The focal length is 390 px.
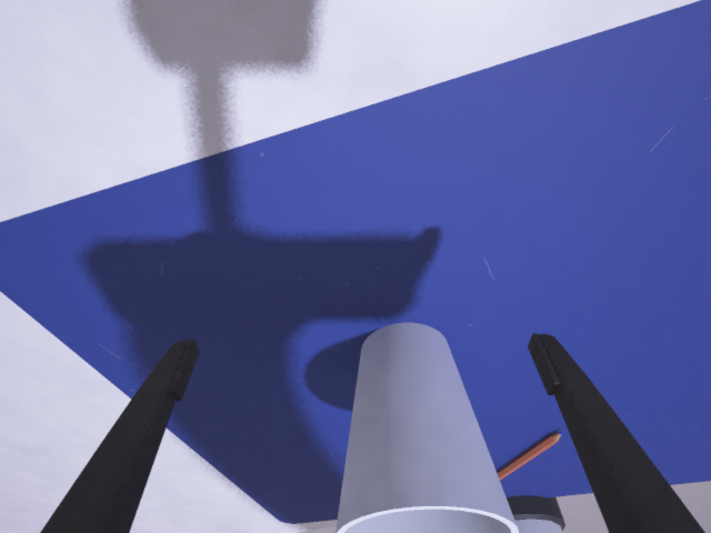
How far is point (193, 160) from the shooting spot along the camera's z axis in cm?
17.3

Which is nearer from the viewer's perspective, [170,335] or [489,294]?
[489,294]

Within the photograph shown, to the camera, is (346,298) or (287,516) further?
(287,516)

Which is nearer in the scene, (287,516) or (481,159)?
(481,159)

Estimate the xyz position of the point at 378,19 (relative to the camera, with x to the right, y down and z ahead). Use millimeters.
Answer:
(8, -88, 139)

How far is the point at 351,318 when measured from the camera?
0.776 ft

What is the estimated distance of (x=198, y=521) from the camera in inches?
18.22

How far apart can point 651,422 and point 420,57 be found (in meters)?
0.336

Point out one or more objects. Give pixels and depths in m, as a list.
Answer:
- cup [417,444]: 0.171 m
- pencil [529,454]: 0.337 m

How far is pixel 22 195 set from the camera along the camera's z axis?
7.30 inches

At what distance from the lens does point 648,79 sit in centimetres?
15.0

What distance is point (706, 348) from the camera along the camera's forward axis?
0.827 feet

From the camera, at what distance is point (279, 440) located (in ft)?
1.097

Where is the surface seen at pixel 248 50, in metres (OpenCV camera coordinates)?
(-0.040, -0.080, 0.145)

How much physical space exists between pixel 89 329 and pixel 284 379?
12.8 cm

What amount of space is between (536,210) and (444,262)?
0.051 meters

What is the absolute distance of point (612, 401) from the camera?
0.292 meters

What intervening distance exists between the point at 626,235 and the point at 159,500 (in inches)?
19.46
